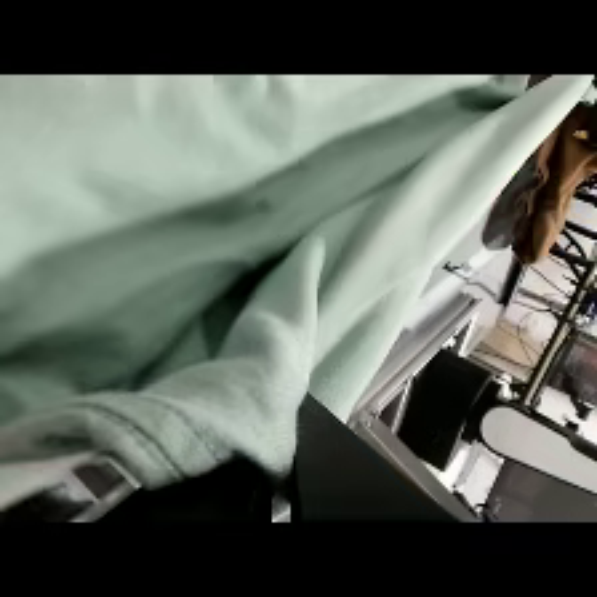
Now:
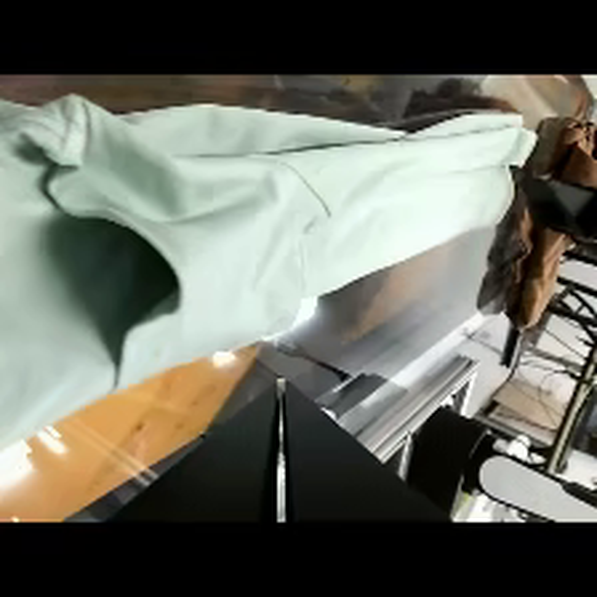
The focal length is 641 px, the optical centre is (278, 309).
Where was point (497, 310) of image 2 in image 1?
[505, 243]
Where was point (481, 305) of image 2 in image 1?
[486, 240]
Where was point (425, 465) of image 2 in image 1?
[423, 410]
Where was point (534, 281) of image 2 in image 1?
[546, 213]
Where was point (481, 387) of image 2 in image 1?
[478, 327]
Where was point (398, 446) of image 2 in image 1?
[398, 390]
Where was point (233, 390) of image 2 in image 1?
hidden
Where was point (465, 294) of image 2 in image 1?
[476, 226]
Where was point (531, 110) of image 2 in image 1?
out of view
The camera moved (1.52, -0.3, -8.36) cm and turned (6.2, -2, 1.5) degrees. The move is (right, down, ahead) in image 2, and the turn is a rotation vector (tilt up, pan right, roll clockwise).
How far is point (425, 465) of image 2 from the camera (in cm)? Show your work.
In image 1: (423, 410)
Lens distortion: small
Without the rotation = (423, 410) rotated by (-6.2, 2, -1.5) degrees = (454, 480)
Disparity in x = 454 - 425 = 29 px
Pixels from centre = 454 - 278 = 176 px
Depth = (focal length * move right - pixels from centre * move ahead) / disparity = (641 * 1.52 - 176 * (-8.36)) / 29 = (974.32 - (-1471.36)) / 29 = 2445.68 / 29 = 84.3 cm
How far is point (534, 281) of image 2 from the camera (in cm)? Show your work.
In image 1: (546, 213)
Lens distortion: small
Without the rotation = (546, 213) rotated by (-6.2, 2, -1.5) degrees = (568, 275)
Disparity in x = 568 - 534 = 34 px
Pixels from centre = 568 - 278 = 290 px
Depth = (focal length * move right - pixels from centre * move ahead) / disparity = (641 * 1.52 - 290 * (-8.36)) / 34 = (974.32 - (-2424.4)) / 34 = 3398.72 / 34 = 100.0 cm
